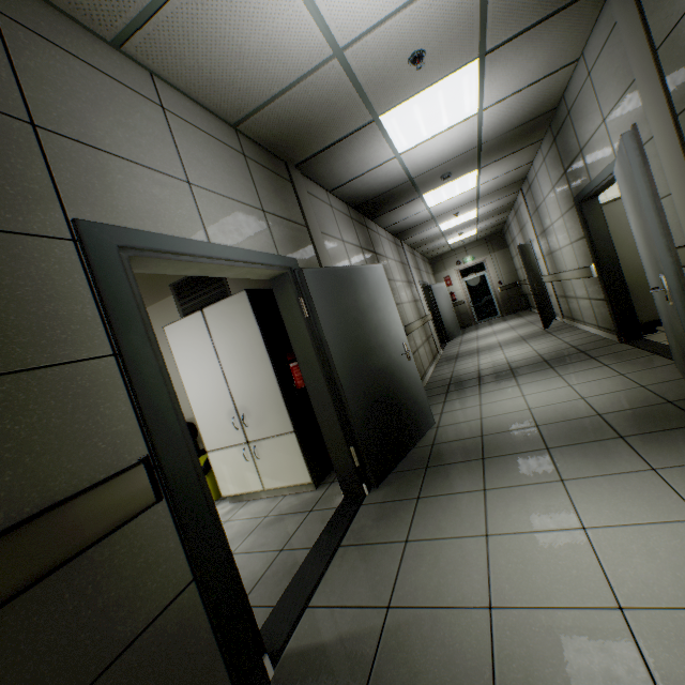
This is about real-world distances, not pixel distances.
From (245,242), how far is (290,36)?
131 cm

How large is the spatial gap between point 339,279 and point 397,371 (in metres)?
1.20

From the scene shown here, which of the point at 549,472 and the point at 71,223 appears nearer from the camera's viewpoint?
the point at 71,223

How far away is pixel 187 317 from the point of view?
367 centimetres

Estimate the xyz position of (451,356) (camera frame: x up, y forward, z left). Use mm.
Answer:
(-364, 8617, -2733)

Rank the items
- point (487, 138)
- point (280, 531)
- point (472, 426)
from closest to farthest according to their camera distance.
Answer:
point (280, 531) < point (472, 426) < point (487, 138)

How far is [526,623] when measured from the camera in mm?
1438

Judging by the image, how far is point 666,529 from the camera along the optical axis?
1.66 m

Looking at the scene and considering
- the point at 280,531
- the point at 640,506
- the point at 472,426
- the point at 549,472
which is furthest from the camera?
the point at 472,426

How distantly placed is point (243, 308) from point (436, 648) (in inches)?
114

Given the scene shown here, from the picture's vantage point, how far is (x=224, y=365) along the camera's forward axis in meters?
3.59

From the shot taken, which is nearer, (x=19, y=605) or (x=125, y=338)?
(x=19, y=605)

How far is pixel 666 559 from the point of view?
151 centimetres

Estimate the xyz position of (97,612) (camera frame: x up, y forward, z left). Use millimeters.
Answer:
(-869, 1102, 787)

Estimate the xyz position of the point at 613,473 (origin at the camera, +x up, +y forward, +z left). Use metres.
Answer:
(-0.84, 2.19, -1.73)

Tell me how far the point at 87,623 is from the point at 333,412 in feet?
6.72

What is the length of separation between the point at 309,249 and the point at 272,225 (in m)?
0.63

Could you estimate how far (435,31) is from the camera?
2.52 meters

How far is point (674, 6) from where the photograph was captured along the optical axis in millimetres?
2180

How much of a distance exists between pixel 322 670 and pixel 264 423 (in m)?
2.19

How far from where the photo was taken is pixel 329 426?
300 centimetres

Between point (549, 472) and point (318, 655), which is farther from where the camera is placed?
point (549, 472)

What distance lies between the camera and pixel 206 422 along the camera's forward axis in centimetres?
379
